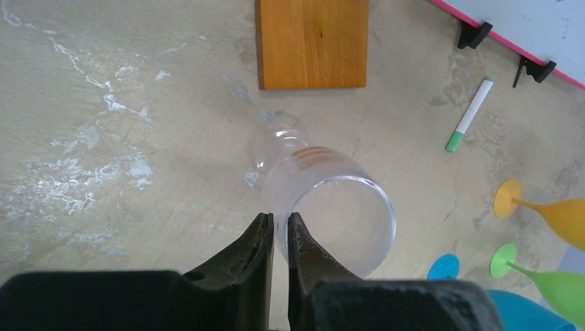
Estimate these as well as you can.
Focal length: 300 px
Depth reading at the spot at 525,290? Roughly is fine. 640mm
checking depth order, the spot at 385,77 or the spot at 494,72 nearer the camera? The spot at 385,77
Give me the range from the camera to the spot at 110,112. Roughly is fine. 260mm
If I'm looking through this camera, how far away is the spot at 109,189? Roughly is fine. 274mm
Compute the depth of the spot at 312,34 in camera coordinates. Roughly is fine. 295mm
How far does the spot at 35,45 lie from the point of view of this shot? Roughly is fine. 230mm
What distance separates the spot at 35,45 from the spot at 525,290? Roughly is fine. 892mm
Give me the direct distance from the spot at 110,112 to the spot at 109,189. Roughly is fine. 72mm
